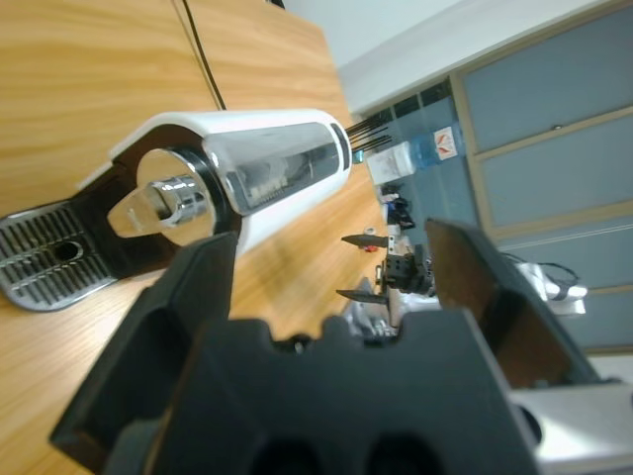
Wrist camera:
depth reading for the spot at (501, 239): 2.04 meters
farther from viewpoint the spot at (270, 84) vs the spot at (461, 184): the spot at (461, 184)
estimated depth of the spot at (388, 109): 2.10 meters
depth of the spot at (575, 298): 0.50 meters
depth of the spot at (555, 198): 1.83 meters
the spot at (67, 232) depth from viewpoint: 0.25 meters
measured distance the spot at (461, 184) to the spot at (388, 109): 0.74 meters
